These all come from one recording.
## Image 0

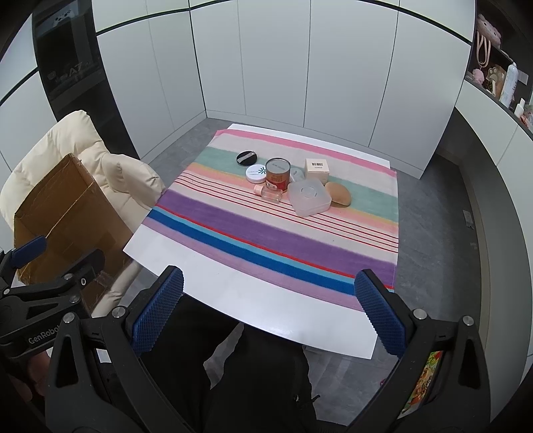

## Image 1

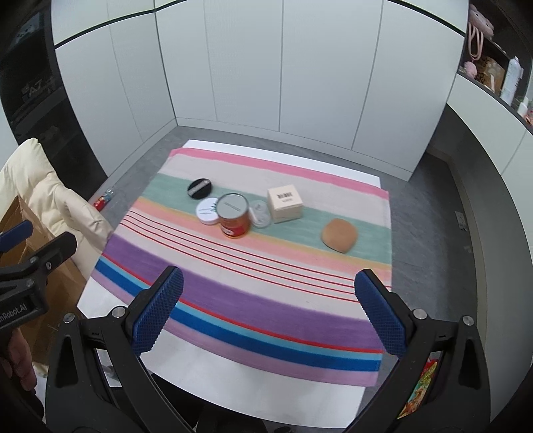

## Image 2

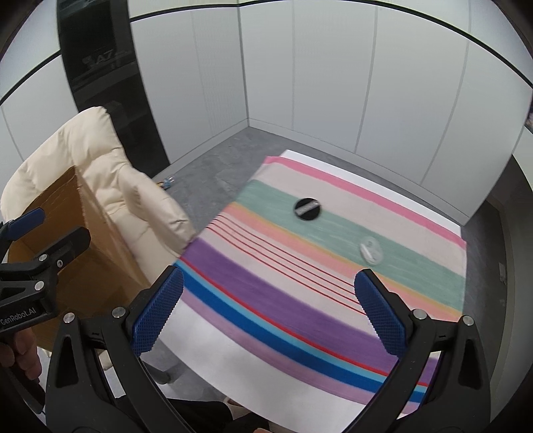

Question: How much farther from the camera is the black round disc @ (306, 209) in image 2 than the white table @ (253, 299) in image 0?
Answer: 0.077 m.

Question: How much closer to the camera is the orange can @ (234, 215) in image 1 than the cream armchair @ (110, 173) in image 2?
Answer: 0.135 m.

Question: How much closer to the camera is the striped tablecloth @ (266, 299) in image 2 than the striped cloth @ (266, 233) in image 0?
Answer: 0.101 m.

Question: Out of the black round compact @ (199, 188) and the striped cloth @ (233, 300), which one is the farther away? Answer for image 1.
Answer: The black round compact.

